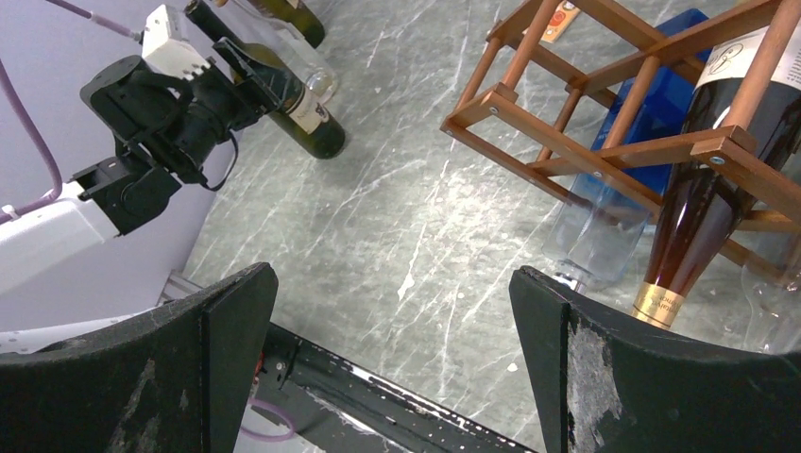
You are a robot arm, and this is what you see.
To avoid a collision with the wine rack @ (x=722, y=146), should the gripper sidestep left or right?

left

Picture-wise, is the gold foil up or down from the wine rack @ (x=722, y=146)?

down

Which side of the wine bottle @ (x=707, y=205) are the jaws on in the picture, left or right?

left

